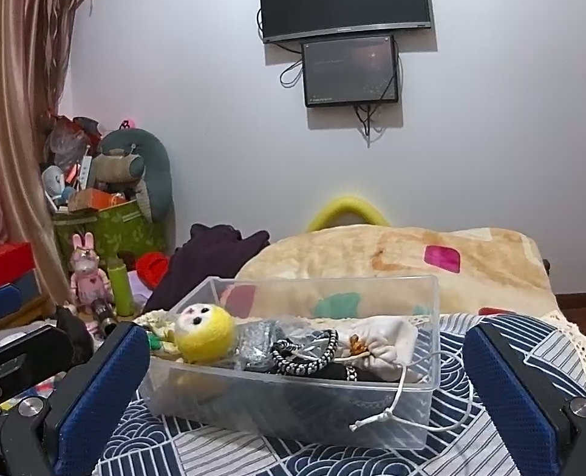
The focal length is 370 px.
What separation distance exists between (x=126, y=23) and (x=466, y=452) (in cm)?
225.9

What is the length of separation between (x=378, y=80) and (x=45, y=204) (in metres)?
1.664

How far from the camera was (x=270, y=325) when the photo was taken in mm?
295

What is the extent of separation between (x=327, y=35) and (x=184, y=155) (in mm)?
916

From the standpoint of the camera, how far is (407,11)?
1.275m

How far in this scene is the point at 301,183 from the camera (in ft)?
5.567

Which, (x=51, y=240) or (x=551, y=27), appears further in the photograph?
(x=51, y=240)

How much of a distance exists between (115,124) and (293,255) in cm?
156.9

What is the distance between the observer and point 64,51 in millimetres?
1729

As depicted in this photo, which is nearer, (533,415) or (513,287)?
(533,415)

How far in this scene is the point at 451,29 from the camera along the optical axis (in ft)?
4.252

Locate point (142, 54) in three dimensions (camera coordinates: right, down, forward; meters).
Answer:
(-0.815, -0.973, 1.722)

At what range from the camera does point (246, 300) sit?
1.391 feet

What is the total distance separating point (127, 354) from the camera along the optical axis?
0.302 feet

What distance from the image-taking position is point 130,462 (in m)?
0.257

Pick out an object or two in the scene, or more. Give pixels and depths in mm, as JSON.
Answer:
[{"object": "box", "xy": [315, 413], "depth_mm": 245}, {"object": "white drawstring pouch", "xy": [379, 336], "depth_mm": 265}]

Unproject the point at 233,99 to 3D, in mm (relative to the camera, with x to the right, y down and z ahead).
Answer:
(-283, -648, 1664)

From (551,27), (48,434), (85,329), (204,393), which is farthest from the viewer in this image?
(551,27)
